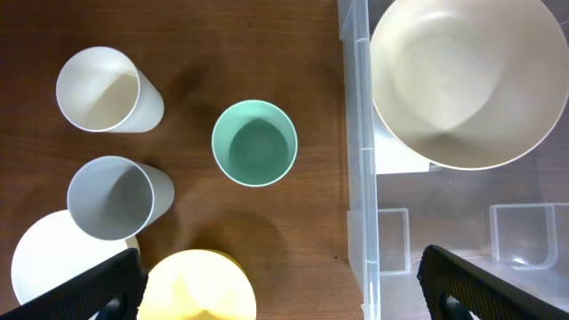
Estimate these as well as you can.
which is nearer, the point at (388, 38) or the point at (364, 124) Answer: The point at (364, 124)
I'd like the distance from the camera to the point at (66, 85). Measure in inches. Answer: 10.4 in
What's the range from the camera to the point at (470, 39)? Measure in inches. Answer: 13.6 in
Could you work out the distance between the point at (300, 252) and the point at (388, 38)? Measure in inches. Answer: 10.4 in
